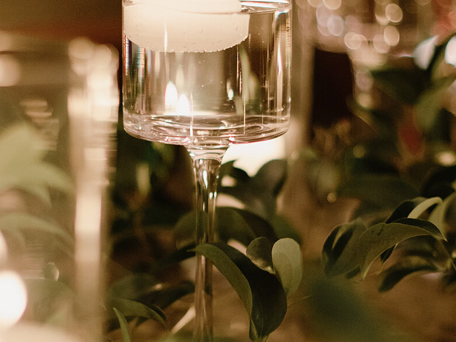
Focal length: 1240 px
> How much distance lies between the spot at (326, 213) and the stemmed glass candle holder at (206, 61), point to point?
about 29.3 cm
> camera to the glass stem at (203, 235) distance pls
about 60.2 cm
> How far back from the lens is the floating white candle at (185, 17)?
about 56.3 cm
